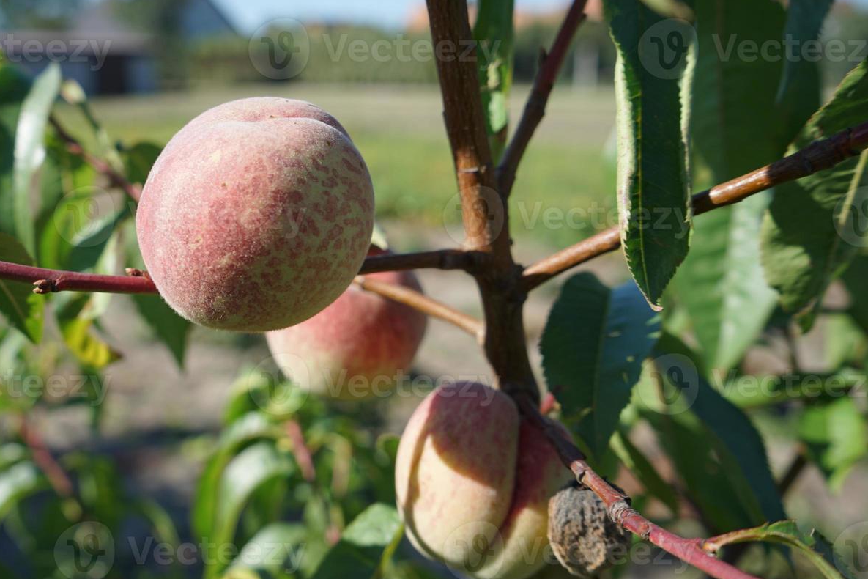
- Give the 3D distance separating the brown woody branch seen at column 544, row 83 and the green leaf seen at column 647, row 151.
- About 8.9 centimetres.
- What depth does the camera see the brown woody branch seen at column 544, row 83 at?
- About 36.2 centimetres.
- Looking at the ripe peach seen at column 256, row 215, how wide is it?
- About 6.5 centimetres.
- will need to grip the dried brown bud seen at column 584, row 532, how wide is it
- About 1.8 centimetres.
